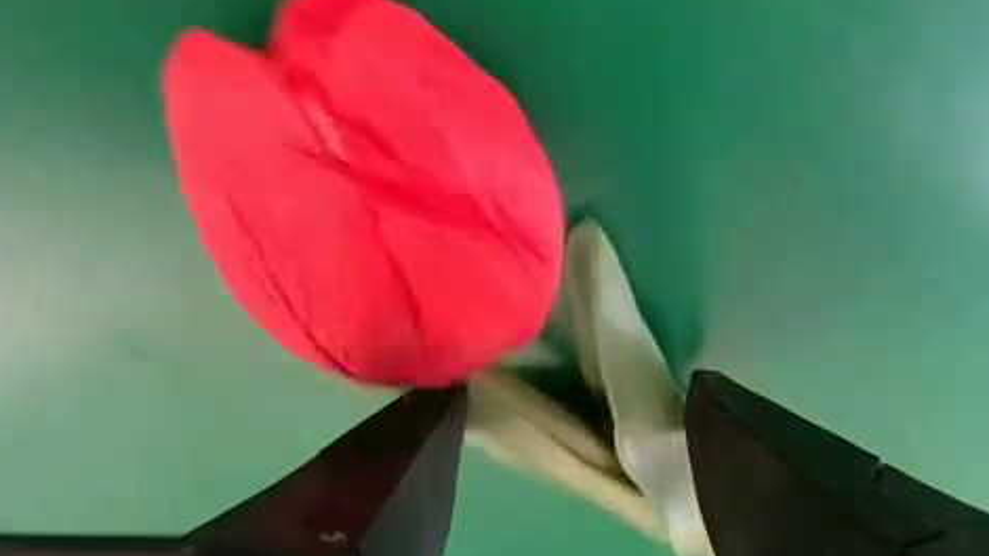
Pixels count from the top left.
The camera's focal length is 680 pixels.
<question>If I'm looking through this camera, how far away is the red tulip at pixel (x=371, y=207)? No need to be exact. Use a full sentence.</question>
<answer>The red tulip at pixel (x=371, y=207) sits 8 centimetres from the camera.</answer>
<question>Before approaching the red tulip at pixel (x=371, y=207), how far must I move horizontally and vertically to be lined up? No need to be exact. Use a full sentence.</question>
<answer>Aiming the tool tip at the red tulip at pixel (x=371, y=207) without moving forward requires 2 centimetres to the left and 4 centimetres up.</answer>
